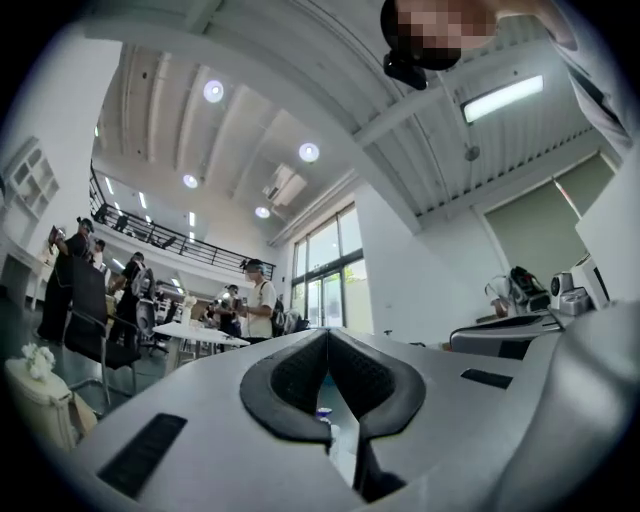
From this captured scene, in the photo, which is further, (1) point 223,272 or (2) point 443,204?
(1) point 223,272

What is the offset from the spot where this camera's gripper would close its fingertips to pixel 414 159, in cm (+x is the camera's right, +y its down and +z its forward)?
(108.5, -121.2, 138.3)

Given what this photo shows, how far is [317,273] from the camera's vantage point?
4.406 m

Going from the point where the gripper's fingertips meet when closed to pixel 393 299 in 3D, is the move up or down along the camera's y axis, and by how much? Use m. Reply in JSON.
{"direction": "down", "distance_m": 0.710}

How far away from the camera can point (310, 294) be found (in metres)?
4.488

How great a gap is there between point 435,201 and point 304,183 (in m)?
3.636

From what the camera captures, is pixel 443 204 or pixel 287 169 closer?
pixel 443 204

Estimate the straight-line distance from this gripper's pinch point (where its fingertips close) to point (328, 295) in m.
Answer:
3.990

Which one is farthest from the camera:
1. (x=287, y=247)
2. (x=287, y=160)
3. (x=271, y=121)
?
(x=287, y=247)

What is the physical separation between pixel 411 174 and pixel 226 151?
5.425 metres

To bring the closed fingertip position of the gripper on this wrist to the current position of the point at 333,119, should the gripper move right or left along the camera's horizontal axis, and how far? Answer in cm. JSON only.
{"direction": "right", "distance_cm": 7.6}

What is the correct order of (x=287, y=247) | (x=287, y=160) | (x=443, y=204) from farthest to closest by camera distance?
(x=287, y=247)
(x=287, y=160)
(x=443, y=204)

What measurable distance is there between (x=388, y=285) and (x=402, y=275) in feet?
1.016

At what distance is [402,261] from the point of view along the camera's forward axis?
2.512 metres

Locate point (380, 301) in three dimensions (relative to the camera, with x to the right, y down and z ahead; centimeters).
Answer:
(103.0, 83.8, 260.2)

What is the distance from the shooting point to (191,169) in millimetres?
4275

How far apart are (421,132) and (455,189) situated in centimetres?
120.5

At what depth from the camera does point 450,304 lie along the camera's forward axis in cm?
177.4

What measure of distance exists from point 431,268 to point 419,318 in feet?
2.661

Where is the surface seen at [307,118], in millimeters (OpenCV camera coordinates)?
(-132, -1121, 990)

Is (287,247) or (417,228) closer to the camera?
(417,228)

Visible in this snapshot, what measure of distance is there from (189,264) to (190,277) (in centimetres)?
68.3

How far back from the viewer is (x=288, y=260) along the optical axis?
5.554m

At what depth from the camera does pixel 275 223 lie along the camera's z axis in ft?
22.037

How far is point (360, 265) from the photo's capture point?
350.7 cm

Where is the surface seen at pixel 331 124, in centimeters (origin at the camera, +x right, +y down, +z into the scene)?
(6.5, -109.9, 104.0)

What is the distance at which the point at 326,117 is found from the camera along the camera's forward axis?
3.238ft
